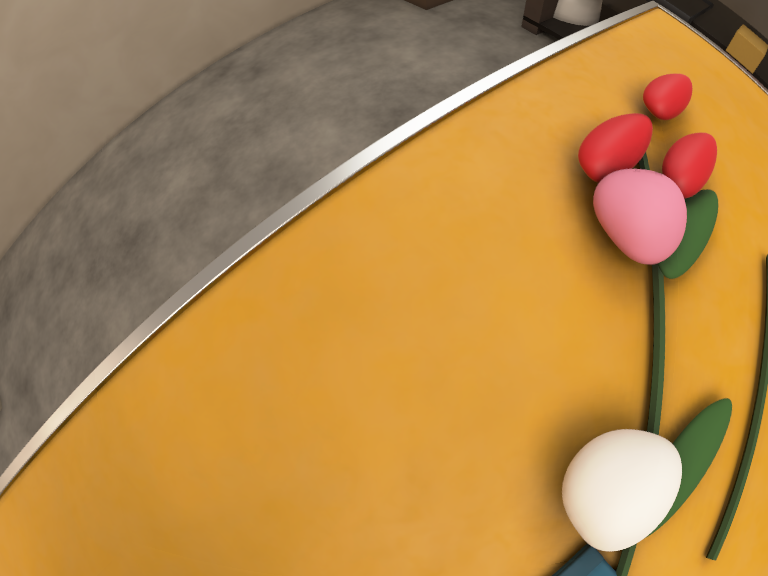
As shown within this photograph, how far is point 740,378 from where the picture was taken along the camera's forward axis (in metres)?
0.237

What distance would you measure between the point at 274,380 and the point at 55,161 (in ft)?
6.739

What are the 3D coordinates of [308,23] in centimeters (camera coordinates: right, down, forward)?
(-41.3, -144.5, 166.3)

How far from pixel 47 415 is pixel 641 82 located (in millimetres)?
2017

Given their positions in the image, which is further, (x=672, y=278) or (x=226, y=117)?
(x=226, y=117)

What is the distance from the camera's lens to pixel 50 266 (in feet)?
4.184

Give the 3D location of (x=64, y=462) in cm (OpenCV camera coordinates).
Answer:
(-33.6, 18.4, 26.1)

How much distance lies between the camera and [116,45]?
1164 mm

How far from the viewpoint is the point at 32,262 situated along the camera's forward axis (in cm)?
130.3

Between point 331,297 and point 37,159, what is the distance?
6.736 feet

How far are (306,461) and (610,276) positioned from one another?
0.293 metres

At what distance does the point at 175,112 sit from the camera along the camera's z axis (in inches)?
59.25

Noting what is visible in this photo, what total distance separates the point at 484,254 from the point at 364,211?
0.362 feet

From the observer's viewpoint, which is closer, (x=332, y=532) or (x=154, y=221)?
(x=332, y=532)

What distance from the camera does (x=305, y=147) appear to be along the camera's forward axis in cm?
131.8

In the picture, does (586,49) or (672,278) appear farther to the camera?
(586,49)

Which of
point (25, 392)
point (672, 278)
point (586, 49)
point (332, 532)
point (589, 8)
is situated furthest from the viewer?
point (589, 8)

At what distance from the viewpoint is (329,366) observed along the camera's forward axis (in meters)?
0.281

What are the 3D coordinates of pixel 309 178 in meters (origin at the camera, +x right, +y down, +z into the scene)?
(-0.263, -0.386, 1.264)

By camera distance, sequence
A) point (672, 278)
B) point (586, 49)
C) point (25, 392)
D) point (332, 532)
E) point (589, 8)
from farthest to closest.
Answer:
point (589, 8), point (25, 392), point (586, 49), point (672, 278), point (332, 532)

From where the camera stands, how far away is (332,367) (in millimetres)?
280

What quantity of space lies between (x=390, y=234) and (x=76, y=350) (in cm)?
149.0

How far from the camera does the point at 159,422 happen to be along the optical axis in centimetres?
27.3
